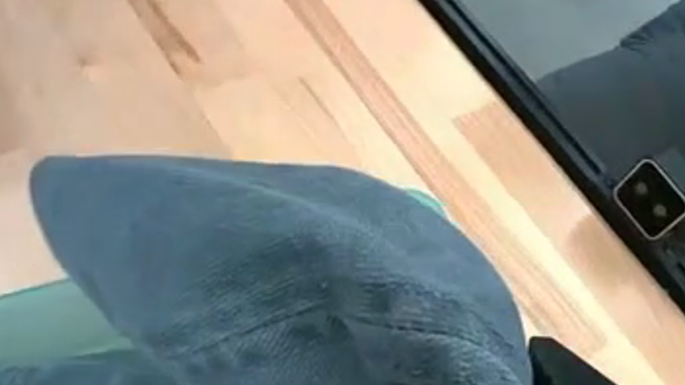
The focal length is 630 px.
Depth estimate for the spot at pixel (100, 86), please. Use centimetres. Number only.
41.5
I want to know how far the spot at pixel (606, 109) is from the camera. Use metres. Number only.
0.731
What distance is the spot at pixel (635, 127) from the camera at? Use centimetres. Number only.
72.3
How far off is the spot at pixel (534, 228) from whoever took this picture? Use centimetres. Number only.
39.3
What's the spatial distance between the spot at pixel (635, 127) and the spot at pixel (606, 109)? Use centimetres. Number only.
4.1
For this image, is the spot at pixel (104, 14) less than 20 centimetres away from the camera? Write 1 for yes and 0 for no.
0
